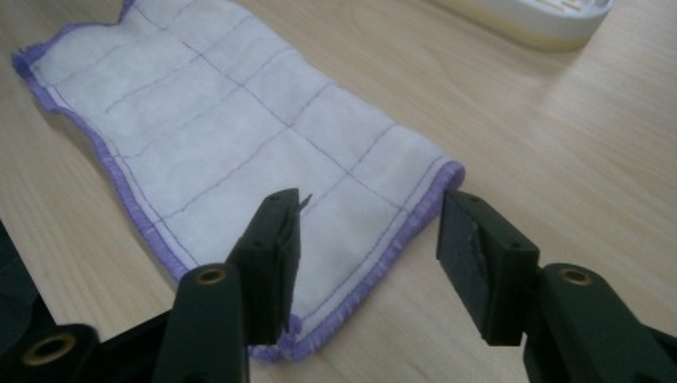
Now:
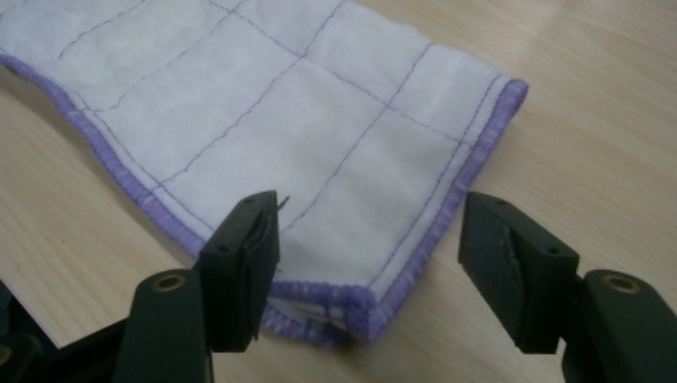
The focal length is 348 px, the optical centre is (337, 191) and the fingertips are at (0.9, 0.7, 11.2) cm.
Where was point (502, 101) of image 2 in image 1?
[438, 178]
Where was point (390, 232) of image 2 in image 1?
[331, 277]
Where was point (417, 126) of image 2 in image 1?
[369, 193]
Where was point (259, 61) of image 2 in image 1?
[255, 127]
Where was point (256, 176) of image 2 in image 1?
[235, 220]
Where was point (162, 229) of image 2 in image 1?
[156, 254]
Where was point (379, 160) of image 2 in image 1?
[333, 217]
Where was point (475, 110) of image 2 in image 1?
[416, 184]
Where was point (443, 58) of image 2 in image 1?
[400, 137]
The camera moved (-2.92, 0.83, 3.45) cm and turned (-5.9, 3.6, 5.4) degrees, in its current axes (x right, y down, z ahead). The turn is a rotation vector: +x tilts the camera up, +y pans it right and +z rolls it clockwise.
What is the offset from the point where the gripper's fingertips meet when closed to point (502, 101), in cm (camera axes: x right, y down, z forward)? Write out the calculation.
In image 1: (438, 178)
Lens distortion: small
With the camera's turn undone = (438, 178) rotated by (5.9, -3.6, -5.4) degrees = (412, 134)
Parallax in x = 412 - 502 = -90 px
Pixels from centre = 412 - 337 = 75 px
Depth = (focal length × move right - pixels from centre × move ahead) / parallax = (348 × (-2.92) - 75 × 3.45) / (-90) = (-1016.16 - 258.75) / (-90) = -1274.91 / (-90) = 14.2 cm
Right of the camera = (x - centre x) × depth / focal length = (502 - 337) × 14.2 / 348 = 6.7 cm
Down from the camera = (y - centre y) × depth / focal length = (101 - 191) × 14.2 / 348 = -3.7 cm
Offset = (right, down, depth) - fingertips = (6.7, -3.7, 14.2) - (0.9, 0.7, 11.2) = (5.8, -4.4, 3.0) cm
Would the fingertips close on that exact spot? no
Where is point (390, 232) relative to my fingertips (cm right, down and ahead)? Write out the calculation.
In image 1: (331, 277)
Lens distortion: small
With the camera's turn undone = (331, 277) rotated by (5.9, -3.6, -5.4) degrees = (316, 241)
Parallax in x = 316 - 390 = -74 px
Pixels from centre = 316 - 337 = -21 px
Depth = (focal length × move right - pixels from centre × move ahead) / parallax = (348 × (-2.92) - (-21) × 3.45) / (-74) = (-1016.16 - (-72.45)) / (-74) = -943.71 / (-74) = 12.8 cm
Right of the camera = (x - centre x) × depth / focal length = (390 - 337) × 12.8 / 348 = 1.9 cm
Down from the camera = (y - centre y) × depth / focal length = (232 - 191) × 12.8 / 348 = 1.5 cm
Offset = (right, down, depth) - fingertips = (1.9, 1.5, 12.8) - (0.9, 0.7, 11.2) = (1.0, 0.8, 1.6) cm
Would the fingertips close on that exact spot? maybe
